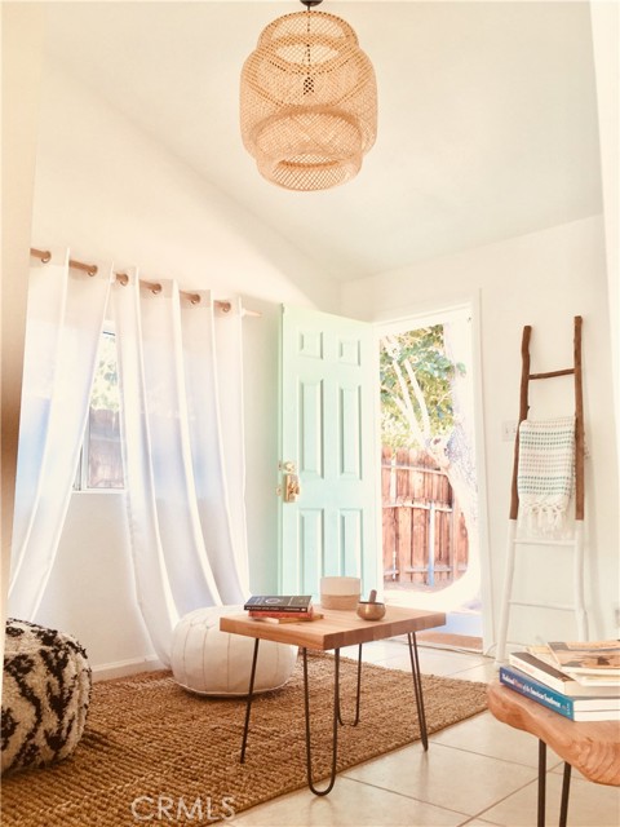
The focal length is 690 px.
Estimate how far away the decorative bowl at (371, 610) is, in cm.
229.3
